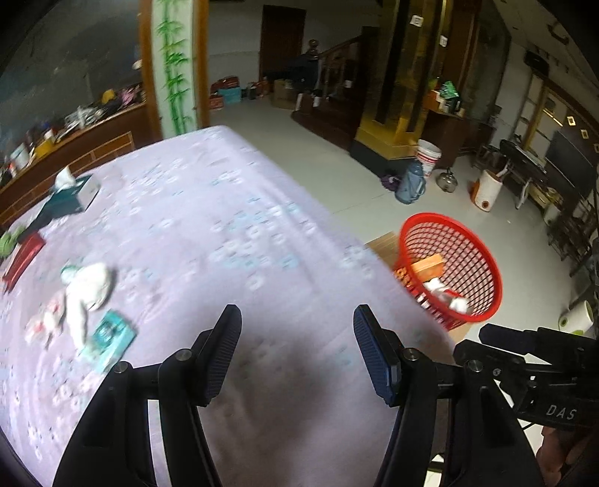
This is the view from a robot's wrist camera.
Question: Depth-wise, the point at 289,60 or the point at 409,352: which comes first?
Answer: the point at 409,352

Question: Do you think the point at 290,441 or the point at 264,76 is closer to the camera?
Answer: the point at 290,441

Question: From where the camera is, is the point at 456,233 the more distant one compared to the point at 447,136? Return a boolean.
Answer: false

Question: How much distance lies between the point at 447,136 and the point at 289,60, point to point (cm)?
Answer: 346 centimeters

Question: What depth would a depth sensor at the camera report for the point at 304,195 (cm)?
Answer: 40 centimeters

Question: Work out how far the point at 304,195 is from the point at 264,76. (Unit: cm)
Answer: 475 centimeters

